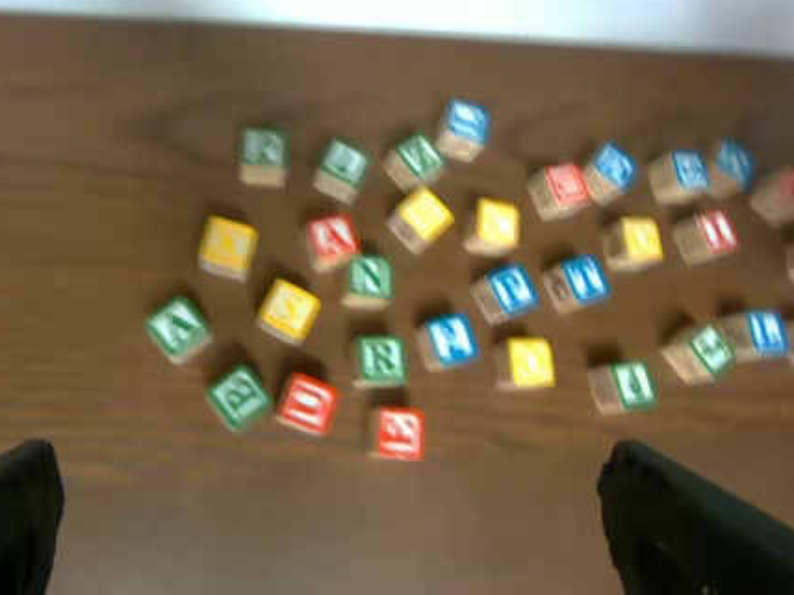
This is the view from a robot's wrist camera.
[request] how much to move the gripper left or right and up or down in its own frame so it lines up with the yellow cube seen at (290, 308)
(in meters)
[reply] left: 0.023m, down: 0.132m
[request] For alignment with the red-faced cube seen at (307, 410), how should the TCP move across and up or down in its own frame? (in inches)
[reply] left: 0.5in, down: 7.1in
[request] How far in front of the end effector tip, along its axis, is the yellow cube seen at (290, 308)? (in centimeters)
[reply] around 27.6cm
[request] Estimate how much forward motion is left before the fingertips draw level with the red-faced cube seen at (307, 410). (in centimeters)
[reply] around 23.1cm
